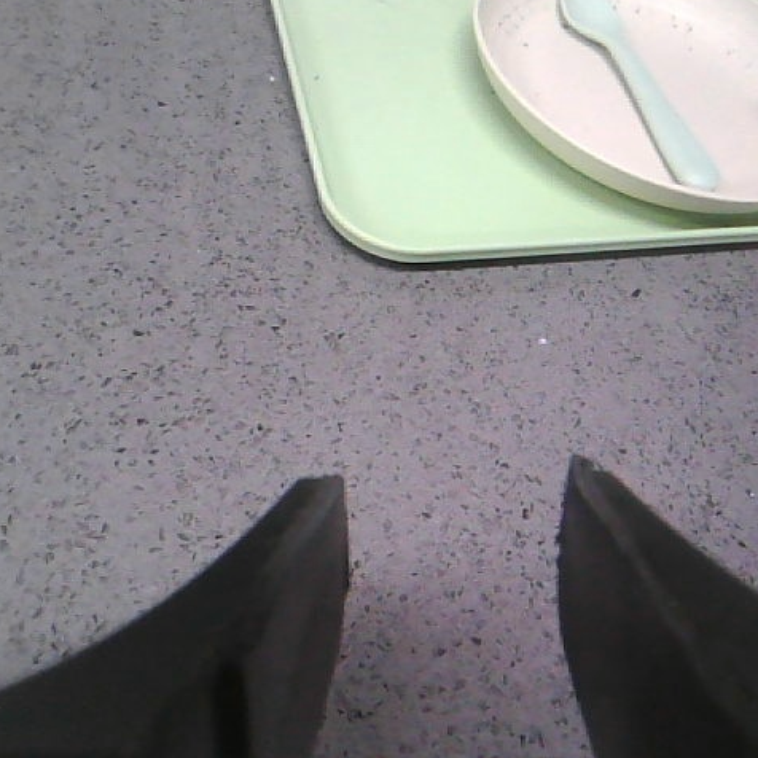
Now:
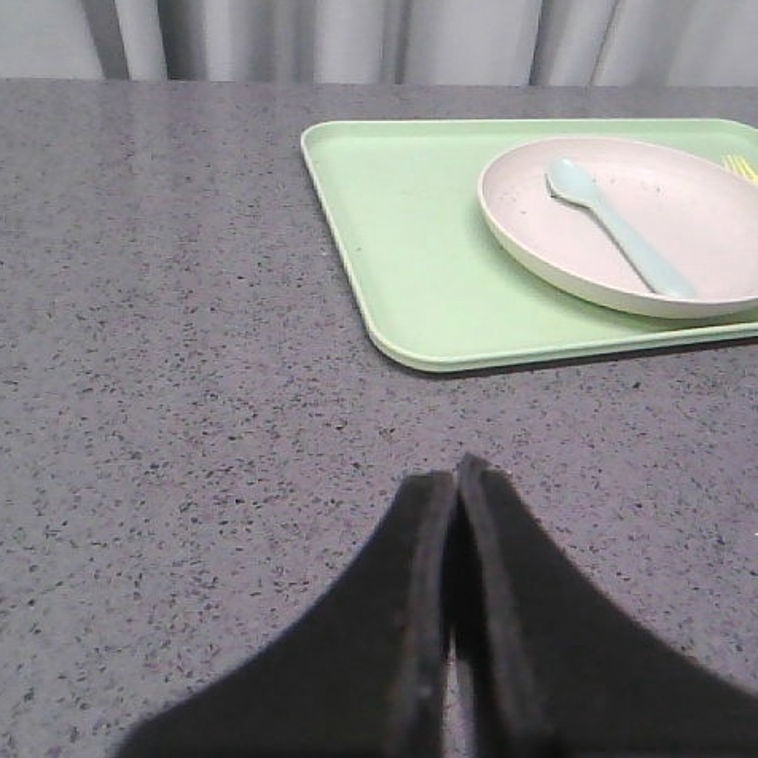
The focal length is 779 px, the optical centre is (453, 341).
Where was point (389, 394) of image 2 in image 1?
[340, 285]
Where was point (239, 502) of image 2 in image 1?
[142, 423]
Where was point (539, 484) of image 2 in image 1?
[510, 418]
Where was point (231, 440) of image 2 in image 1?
[137, 336]
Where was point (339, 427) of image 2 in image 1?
[276, 327]
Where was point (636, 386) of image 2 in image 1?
[635, 294]
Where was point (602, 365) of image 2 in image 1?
[599, 264]
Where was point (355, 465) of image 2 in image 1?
[292, 380]
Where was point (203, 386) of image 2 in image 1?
[104, 256]
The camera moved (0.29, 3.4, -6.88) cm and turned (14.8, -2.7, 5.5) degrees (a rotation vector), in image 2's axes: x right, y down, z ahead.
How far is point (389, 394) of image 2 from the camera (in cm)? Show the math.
Match in image 1: (340, 285)
Lens distortion: small
Without the rotation = (340, 285) rotated by (-14.8, 2.7, -5.5) degrees = (381, 497)
Disparity in y = 497 - 394 = 103 px
Pixels from centre = 497 - 341 = 156 px
Depth = (focal length × move down - pixels from centre × move ahead) / disparity = (779 × 3.4 - 156 × (-6.88)) / 103 = (2648.6 - (-1073.28)) / 103 = 3721.88 / 103 = 36.1 cm
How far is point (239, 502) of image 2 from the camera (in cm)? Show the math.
Match in image 1: (142, 423)
Lens distortion: small
Without the rotation = (142, 423) rotated by (-14.8, 2.7, -5.5) degrees = (184, 663)
Disparity in y = 663 - 502 = 161 px
Pixels from centre = 663 - 341 = 322 px
Depth = (focal length × move down - pixels from centre × move ahead) / disparity = (779 × 3.4 - 322 × (-6.88)) / 161 = (2648.6 - (-2215.36)) / 161 = 4863.96 / 161 = 30.2 cm
